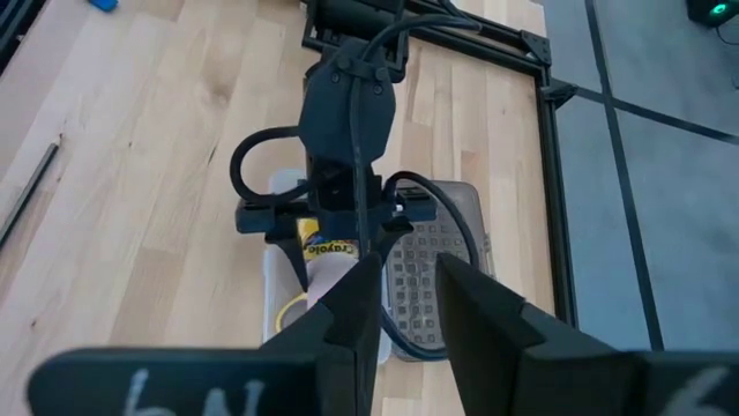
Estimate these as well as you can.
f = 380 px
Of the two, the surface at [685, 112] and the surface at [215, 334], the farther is the surface at [685, 112].
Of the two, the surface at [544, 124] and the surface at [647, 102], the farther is the surface at [647, 102].
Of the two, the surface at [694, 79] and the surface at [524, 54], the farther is the surface at [694, 79].
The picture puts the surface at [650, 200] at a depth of 6.3 ft.
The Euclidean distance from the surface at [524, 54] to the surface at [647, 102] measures 6.9 ft.
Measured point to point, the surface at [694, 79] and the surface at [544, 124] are 8.7 ft apart.
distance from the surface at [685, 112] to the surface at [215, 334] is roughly 9.5 ft
